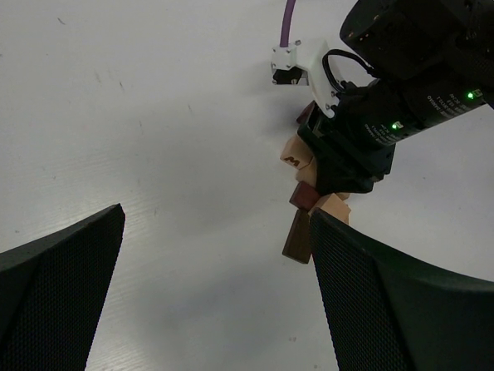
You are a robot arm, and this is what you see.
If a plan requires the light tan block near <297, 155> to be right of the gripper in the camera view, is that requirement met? Yes.
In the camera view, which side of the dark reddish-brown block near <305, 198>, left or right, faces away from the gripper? Right.
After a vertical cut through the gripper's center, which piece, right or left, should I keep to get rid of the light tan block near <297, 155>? Left.
